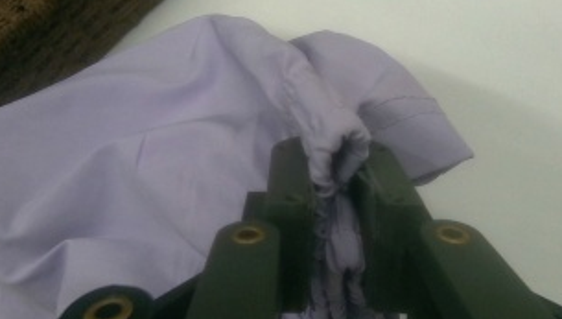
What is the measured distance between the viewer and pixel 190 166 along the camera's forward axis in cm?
13.6

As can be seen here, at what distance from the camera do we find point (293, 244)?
7.5 centimetres

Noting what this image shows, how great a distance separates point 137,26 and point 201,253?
26.7 cm

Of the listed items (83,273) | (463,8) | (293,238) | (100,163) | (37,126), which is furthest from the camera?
(463,8)

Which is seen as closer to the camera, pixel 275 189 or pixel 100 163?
pixel 275 189

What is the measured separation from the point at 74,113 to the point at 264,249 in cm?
14.9

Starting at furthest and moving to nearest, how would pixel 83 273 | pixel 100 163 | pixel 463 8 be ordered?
pixel 463 8
pixel 100 163
pixel 83 273

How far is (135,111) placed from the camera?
0.176 meters

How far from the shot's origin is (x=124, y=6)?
0.314 m

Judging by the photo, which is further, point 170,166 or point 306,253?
point 170,166

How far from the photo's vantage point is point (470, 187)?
187mm

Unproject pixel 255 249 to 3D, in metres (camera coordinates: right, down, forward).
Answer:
(-0.004, 0.015, 0.067)

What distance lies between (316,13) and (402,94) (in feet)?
0.532

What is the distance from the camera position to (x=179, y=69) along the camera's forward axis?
181 mm

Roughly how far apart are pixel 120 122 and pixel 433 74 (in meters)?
0.163

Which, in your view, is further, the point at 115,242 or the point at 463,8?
the point at 463,8

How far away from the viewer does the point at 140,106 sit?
176 mm

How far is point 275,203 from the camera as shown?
75 mm

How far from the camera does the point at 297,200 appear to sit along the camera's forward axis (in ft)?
0.249

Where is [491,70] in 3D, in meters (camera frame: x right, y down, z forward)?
(0.112, -0.047, 0.208)

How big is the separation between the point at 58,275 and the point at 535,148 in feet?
0.676

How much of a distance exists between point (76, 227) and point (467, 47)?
210mm

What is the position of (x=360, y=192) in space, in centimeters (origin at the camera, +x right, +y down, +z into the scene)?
(1.7, 0.7, 8.5)
